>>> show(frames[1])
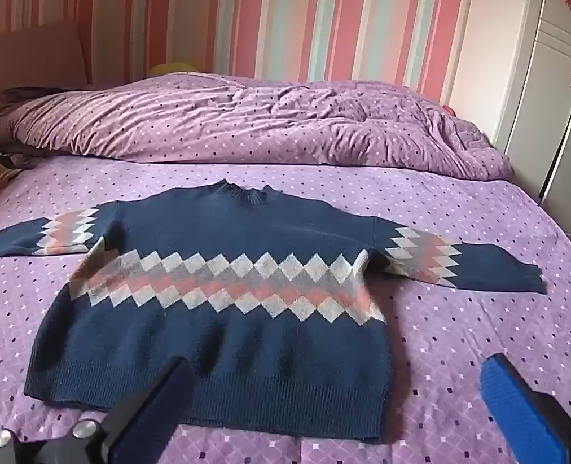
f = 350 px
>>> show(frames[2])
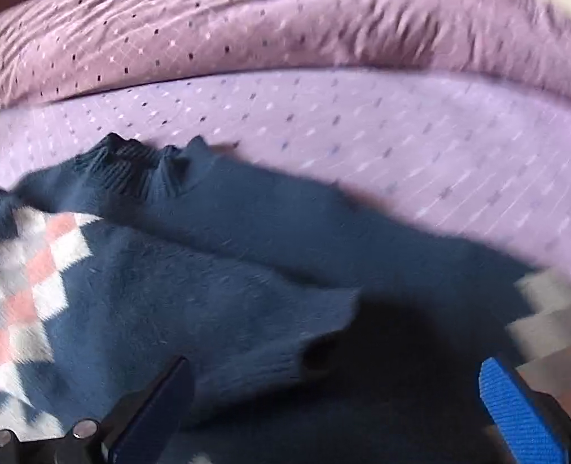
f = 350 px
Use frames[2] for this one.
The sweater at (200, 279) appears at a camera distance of 21.9 cm.
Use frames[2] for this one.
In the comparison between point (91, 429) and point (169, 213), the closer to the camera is point (91, 429).
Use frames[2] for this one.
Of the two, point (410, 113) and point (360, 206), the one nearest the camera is point (360, 206).
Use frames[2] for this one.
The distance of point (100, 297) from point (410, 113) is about 38.3 cm.
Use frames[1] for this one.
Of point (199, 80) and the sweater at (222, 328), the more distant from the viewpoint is point (199, 80).
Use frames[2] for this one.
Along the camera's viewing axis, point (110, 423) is 7.3 cm out.
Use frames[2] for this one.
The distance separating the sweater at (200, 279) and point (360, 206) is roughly 14.3 cm.
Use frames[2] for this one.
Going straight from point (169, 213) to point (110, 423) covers 23.5 cm.
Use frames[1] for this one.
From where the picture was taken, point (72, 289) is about 51.4 cm away.
